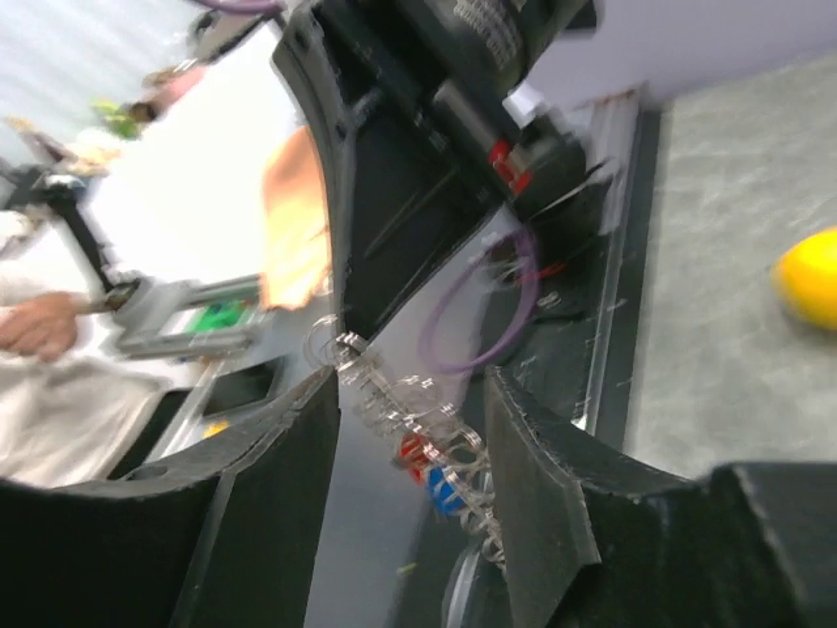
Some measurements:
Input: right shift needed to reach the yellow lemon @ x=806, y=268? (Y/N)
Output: Y
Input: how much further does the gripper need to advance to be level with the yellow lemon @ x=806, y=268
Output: about 165 mm
